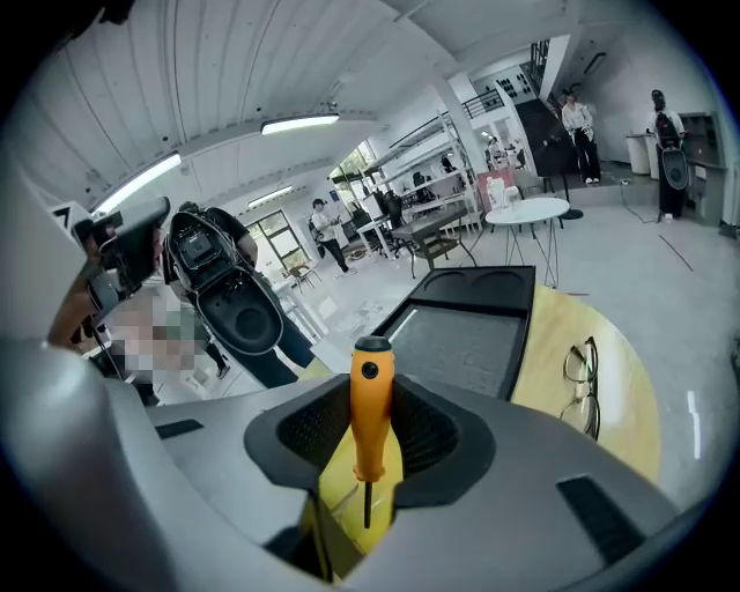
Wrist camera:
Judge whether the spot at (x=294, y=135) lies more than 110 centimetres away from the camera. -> yep
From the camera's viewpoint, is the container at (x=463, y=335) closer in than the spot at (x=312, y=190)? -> yep
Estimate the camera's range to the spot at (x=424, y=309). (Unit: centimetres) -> 27.9 centimetres
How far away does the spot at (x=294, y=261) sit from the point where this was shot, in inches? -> 221.4 inches
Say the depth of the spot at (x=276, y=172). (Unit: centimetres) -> 357.4 centimetres
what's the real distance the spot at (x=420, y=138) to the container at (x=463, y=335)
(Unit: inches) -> 152.7 inches
